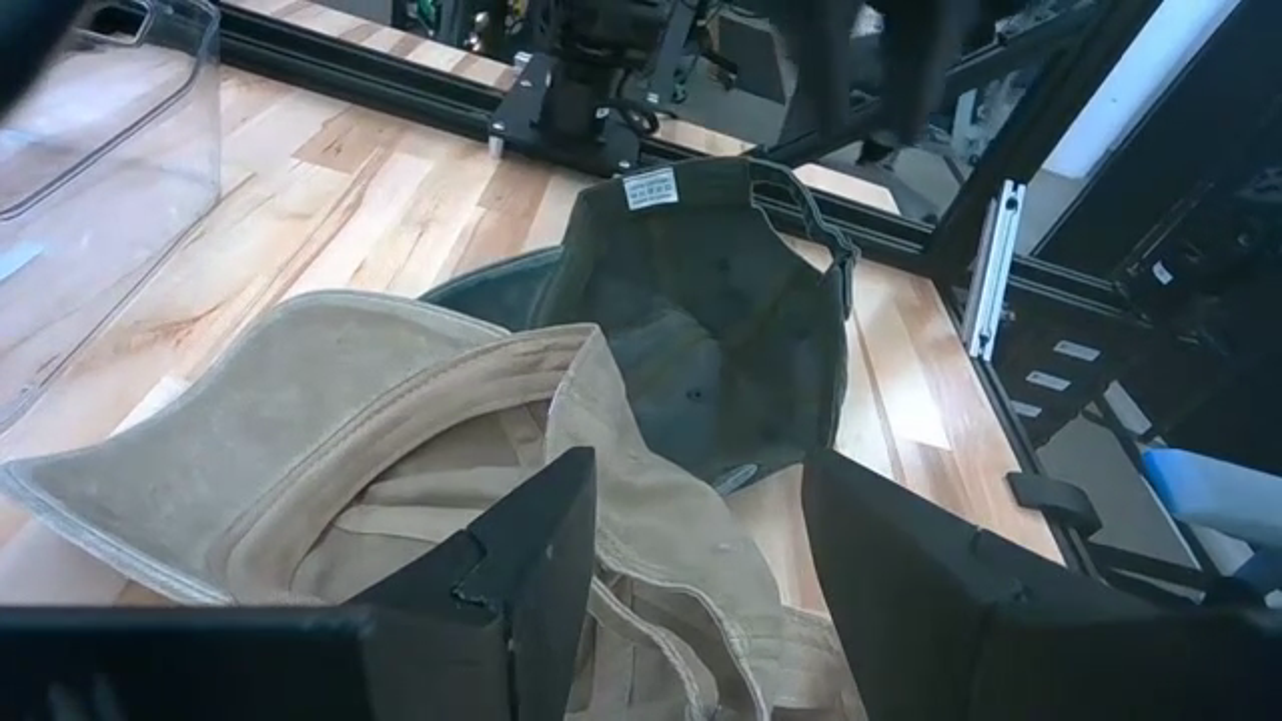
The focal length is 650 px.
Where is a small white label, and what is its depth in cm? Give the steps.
Position in the image: (652, 187)
Edges: (625, 194), (674, 184)
Size in the image = √((674 − 625)² + (194 − 184)²) = 50 px
True size ≈ 3.1 cm
Distance = focal length × true size ÷ size in the image = 650 × 3.1 ÷ 50 = 40.3 cm
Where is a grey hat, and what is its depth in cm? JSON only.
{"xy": [674, 269], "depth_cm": 41.4}
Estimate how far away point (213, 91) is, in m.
0.37
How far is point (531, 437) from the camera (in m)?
0.28
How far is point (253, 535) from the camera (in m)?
0.24
